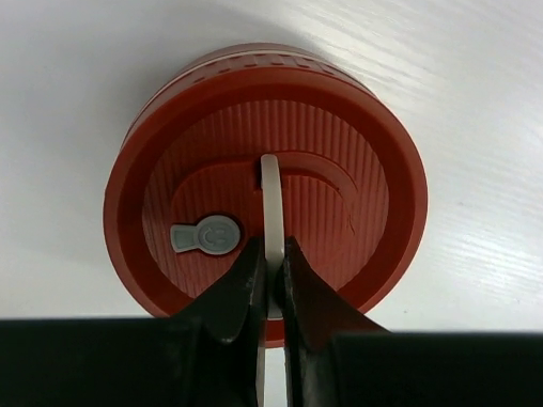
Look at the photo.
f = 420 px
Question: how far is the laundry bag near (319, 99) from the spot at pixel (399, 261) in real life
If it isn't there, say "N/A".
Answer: N/A

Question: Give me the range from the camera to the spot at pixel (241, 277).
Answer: That's 4.1 inches.

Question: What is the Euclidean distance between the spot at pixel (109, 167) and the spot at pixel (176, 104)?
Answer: About 3.6 inches.

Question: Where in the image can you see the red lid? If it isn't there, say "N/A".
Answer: (351, 183)

